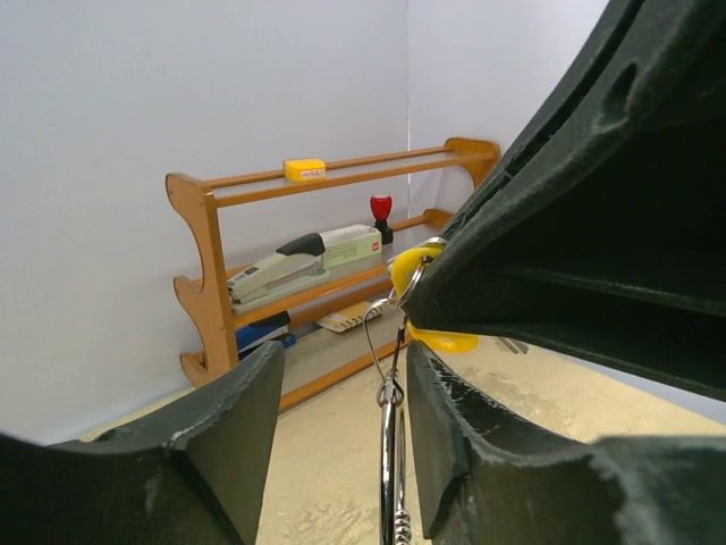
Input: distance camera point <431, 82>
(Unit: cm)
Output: 77.1 centimeters
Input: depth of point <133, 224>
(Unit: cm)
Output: 56.4 centimeters
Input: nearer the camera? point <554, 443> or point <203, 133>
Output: Point <554, 443>
